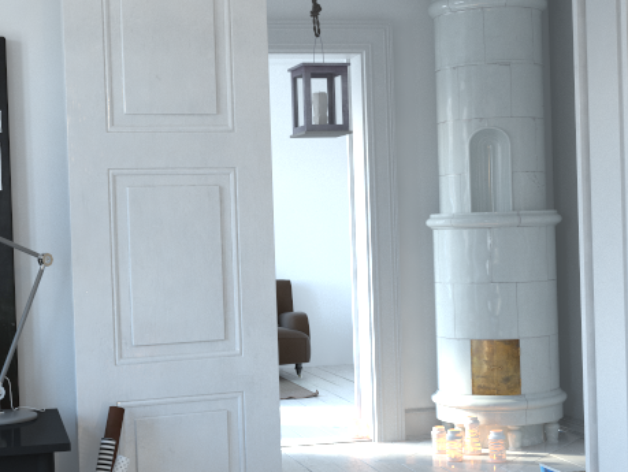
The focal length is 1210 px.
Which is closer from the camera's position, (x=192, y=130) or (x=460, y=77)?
(x=192, y=130)

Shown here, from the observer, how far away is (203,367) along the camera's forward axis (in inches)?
151

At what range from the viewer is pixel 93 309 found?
12.1 ft

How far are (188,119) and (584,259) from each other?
1672mm

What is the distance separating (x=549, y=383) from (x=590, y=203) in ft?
8.32

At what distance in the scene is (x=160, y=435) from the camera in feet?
12.4

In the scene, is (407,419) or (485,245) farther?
(407,419)

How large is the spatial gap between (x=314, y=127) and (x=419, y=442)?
2517mm

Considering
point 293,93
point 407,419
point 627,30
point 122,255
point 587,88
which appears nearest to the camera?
point 122,255

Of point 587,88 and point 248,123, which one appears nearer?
point 248,123

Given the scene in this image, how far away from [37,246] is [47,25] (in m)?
0.70

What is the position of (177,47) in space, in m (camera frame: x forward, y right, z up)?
(3.80, -0.43, 0.59)

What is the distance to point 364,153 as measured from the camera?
7.25 m

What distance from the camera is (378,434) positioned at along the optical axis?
7226 millimetres

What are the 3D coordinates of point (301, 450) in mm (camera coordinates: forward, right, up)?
(7011, -72, -1245)

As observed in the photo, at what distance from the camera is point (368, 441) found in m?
7.26

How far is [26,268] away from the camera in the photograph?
3.80 meters

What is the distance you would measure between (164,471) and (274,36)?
3808 millimetres

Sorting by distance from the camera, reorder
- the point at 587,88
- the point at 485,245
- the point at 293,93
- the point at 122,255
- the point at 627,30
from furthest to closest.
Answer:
the point at 485,245
the point at 293,93
the point at 587,88
the point at 627,30
the point at 122,255

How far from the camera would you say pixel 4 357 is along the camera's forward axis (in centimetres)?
372

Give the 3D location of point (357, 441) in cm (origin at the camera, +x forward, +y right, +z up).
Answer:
(725, 26, -123)

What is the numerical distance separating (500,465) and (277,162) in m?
5.32

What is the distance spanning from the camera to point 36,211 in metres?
3.81
